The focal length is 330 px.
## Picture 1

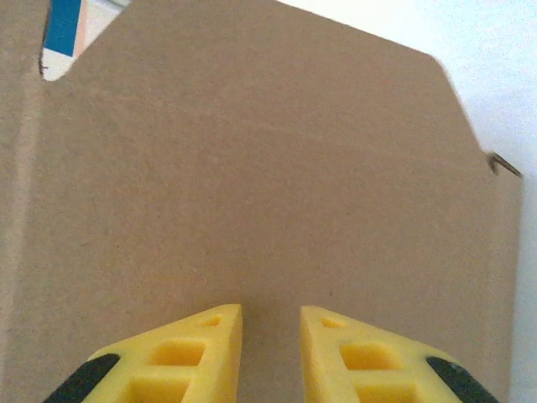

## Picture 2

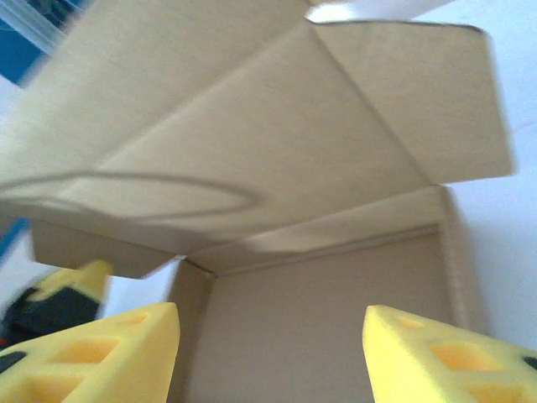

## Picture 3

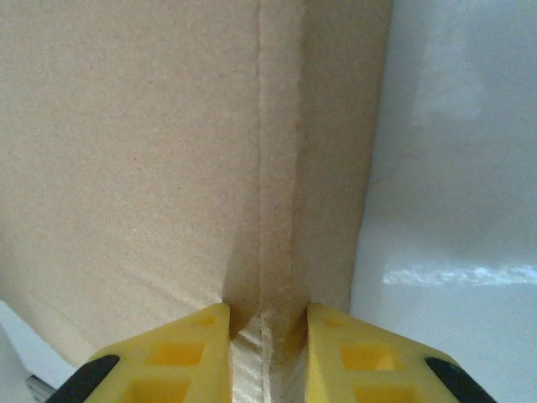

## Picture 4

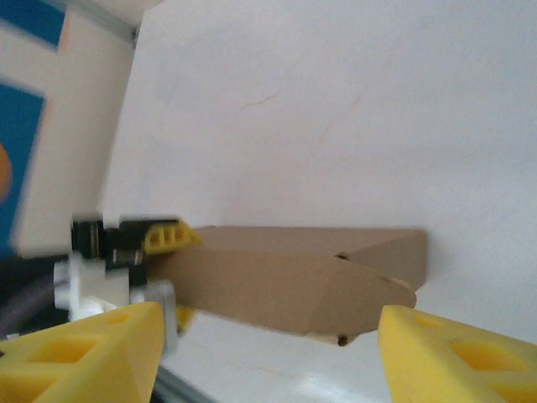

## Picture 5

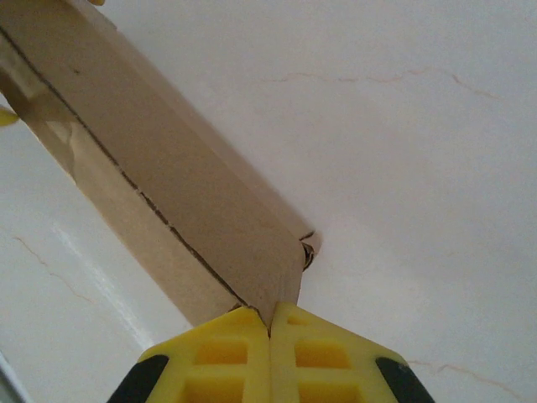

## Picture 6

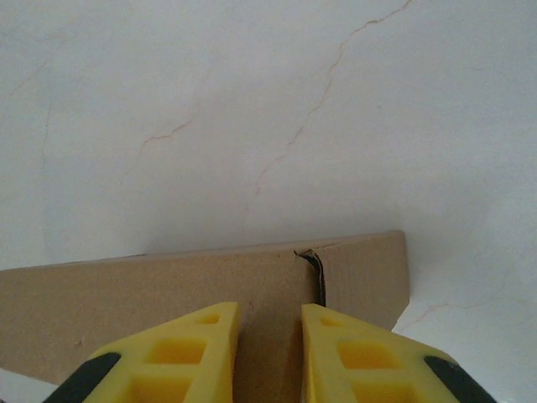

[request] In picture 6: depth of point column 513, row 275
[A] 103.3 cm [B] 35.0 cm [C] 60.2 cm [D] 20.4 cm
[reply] D
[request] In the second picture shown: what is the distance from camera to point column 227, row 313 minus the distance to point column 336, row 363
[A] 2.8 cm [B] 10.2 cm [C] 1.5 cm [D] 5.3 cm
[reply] B
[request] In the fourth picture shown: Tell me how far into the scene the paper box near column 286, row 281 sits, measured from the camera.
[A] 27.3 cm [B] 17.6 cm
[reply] B
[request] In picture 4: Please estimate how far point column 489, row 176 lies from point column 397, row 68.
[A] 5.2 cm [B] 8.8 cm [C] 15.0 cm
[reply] C
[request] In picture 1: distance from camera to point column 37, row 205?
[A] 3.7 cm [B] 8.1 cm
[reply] B
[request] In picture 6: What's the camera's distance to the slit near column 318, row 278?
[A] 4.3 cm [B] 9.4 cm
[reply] B
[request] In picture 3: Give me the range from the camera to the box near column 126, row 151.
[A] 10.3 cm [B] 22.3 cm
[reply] A
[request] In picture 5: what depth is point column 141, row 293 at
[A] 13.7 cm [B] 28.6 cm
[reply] B
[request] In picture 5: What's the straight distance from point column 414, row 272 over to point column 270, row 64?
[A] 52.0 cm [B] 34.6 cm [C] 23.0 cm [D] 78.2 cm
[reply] C
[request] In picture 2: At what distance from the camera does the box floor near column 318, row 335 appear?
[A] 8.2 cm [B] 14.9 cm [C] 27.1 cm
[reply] C
